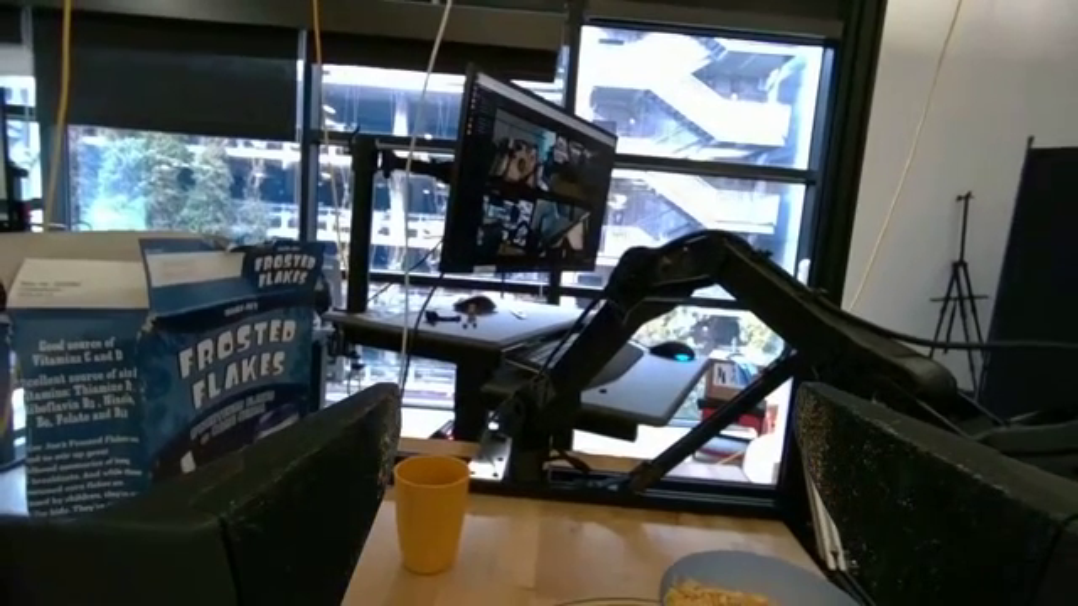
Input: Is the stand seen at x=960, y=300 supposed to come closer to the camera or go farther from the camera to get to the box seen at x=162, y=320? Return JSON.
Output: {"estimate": "closer"}
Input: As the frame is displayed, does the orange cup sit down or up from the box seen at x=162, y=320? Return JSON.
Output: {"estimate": "down"}
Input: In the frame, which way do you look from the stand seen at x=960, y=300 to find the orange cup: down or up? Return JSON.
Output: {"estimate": "down"}
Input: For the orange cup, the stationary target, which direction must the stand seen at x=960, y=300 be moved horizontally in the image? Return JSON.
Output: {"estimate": "left"}
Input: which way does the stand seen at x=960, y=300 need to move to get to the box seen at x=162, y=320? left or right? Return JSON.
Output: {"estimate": "left"}
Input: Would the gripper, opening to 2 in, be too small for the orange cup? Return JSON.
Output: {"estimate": true}
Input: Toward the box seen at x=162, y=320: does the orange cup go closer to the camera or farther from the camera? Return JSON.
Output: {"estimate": "closer"}
